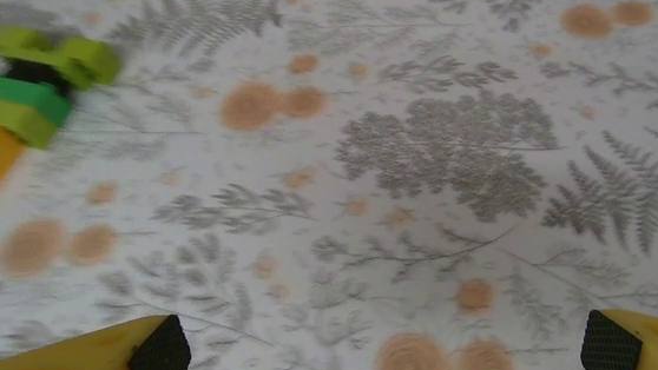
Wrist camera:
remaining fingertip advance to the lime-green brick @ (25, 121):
23.8cm
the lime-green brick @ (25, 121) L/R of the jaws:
Left
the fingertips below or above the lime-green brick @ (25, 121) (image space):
Below
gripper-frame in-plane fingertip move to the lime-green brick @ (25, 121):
Left by 25.3cm, down by 4.1cm
